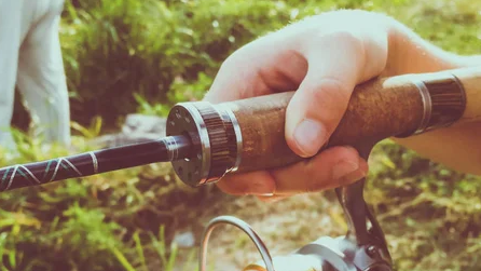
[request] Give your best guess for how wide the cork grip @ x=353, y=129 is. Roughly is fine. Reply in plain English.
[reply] Measured across, the cork grip @ x=353, y=129 comes to 0.03 m.
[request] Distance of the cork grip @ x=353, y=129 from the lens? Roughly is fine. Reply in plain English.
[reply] The range from the camera to the cork grip @ x=353, y=129 is 0.45 m.
